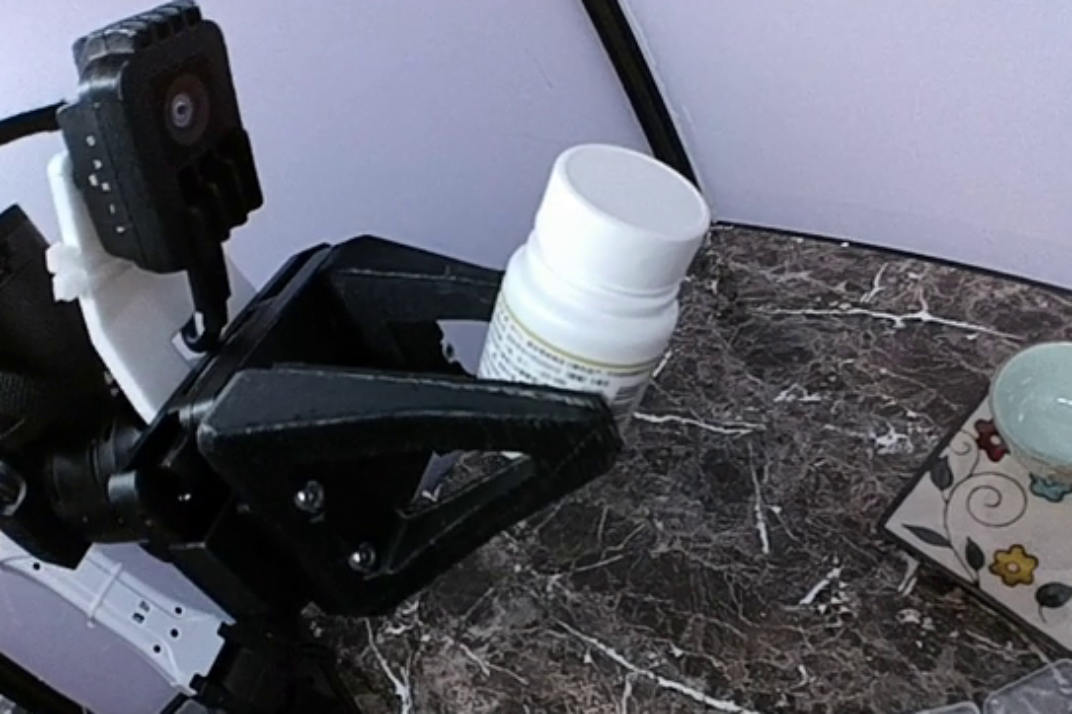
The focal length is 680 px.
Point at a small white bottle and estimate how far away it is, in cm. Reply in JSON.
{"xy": [585, 316], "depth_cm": 11.3}
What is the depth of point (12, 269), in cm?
15.2
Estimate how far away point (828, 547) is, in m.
0.468
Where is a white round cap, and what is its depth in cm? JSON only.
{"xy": [620, 221], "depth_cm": 10.1}
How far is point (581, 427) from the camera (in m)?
0.122
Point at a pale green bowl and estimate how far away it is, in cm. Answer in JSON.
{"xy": [1069, 405], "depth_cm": 38.7}
